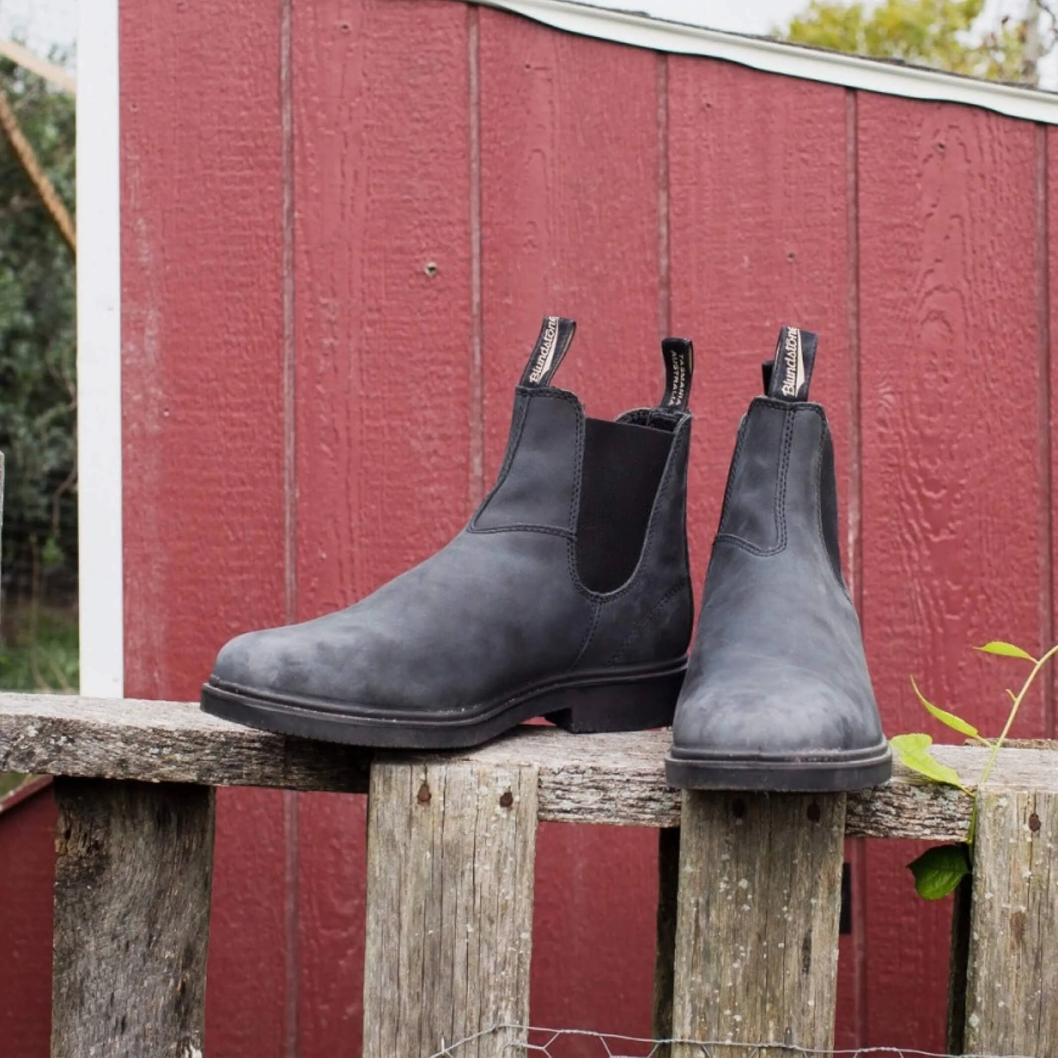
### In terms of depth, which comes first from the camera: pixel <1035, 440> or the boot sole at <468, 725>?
boot sole at <468, 725>

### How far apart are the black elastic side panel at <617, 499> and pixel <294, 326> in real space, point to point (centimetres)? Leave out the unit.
45.6

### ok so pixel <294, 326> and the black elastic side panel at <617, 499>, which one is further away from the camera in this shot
pixel <294, 326>

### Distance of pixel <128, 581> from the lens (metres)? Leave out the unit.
1.435

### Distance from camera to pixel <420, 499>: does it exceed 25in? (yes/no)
yes

